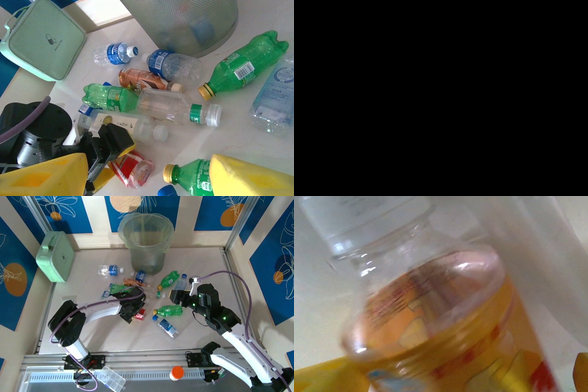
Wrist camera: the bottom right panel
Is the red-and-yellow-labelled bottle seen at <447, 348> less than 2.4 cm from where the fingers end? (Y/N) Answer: N
